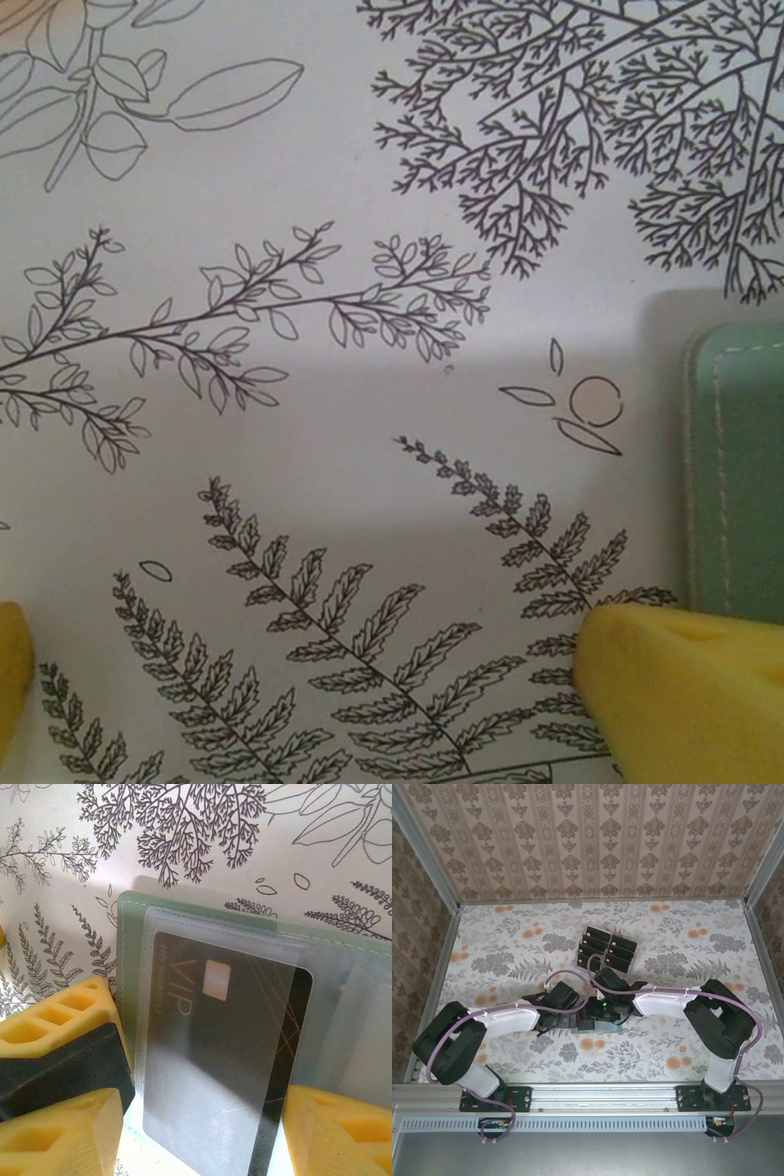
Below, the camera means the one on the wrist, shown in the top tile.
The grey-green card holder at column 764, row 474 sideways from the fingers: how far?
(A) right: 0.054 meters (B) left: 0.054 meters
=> A
